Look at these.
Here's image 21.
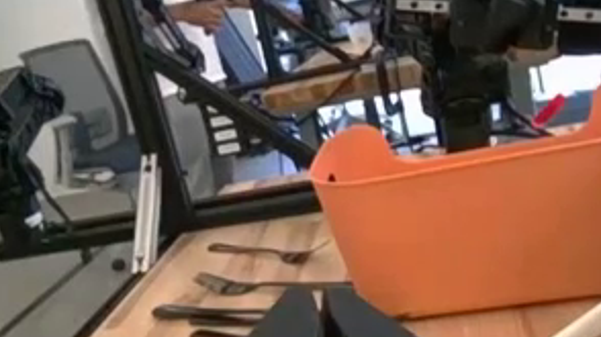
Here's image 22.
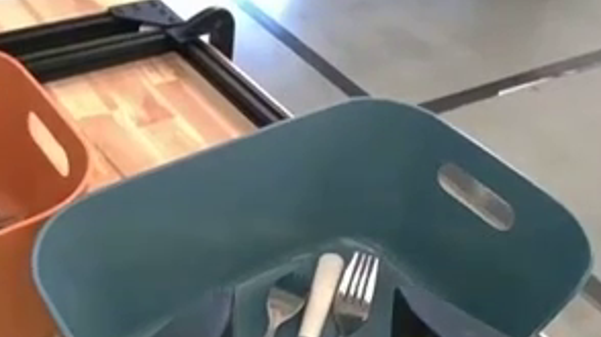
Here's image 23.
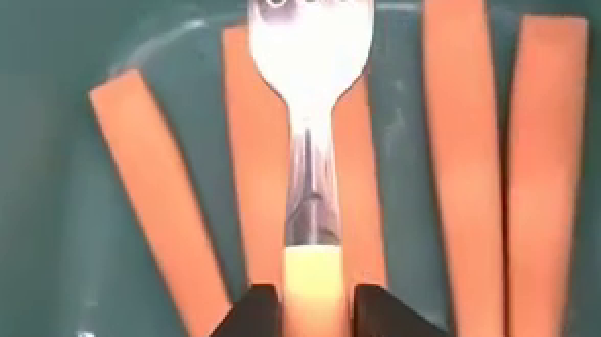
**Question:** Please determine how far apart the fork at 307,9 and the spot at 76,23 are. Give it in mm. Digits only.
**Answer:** 102

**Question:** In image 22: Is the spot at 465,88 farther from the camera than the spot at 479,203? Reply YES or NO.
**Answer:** YES

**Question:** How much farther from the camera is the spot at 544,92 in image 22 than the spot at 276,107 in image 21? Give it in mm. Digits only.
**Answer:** 609

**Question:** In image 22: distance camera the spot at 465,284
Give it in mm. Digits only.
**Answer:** 450

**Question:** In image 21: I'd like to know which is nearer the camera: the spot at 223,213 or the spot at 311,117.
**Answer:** spot at 223,213

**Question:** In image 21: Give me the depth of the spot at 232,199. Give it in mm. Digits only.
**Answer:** 856

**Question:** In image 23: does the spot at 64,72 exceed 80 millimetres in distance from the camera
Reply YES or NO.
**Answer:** YES

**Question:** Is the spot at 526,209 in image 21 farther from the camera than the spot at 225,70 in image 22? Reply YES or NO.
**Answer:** NO

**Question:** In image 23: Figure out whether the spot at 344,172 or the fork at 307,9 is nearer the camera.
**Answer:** fork at 307,9

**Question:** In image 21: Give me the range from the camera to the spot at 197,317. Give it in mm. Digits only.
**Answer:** 577

